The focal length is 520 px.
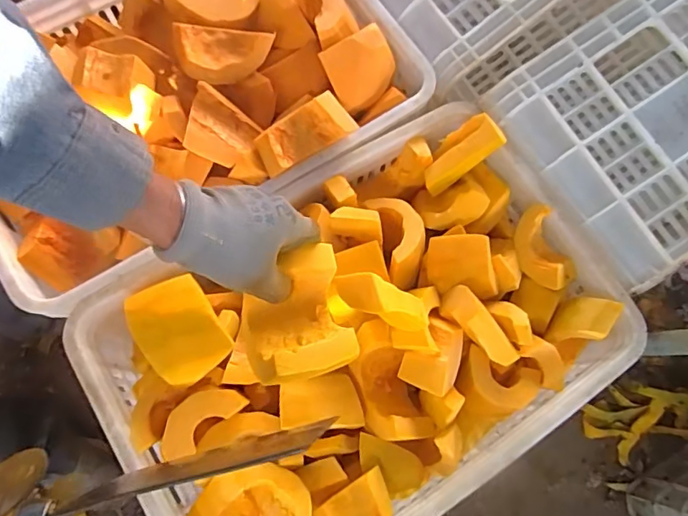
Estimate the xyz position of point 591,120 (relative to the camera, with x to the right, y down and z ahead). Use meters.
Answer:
(0.288, -0.160, 0.585)

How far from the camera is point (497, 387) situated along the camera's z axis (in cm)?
53.9

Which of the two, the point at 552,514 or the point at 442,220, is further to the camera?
the point at 552,514

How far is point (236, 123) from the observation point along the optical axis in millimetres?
603

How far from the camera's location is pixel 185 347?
1.670 ft

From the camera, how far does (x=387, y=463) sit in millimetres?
521

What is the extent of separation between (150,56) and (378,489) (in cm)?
53.5

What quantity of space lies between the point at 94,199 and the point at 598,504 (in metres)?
0.992

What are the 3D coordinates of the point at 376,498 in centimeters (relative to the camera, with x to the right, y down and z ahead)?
(3.2, 23.3, 50.3)

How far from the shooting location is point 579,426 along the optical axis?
38.47 inches

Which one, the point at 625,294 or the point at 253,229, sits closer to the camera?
the point at 253,229

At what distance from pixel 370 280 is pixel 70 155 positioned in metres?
0.251

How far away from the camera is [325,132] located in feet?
1.900

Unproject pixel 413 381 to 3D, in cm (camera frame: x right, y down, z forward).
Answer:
(7.2, 12.6, 52.7)

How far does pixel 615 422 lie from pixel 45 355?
107.7cm

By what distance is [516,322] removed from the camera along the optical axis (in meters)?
0.528

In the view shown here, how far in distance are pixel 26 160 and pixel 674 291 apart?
1.147m

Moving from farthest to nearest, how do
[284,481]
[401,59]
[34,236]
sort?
[401,59]
[34,236]
[284,481]

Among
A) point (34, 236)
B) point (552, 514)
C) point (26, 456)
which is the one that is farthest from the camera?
point (552, 514)

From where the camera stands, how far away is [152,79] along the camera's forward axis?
1.970 ft

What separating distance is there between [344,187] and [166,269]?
0.205 metres

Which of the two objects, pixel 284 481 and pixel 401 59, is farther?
pixel 401 59

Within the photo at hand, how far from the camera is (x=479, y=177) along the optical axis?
63.1 cm
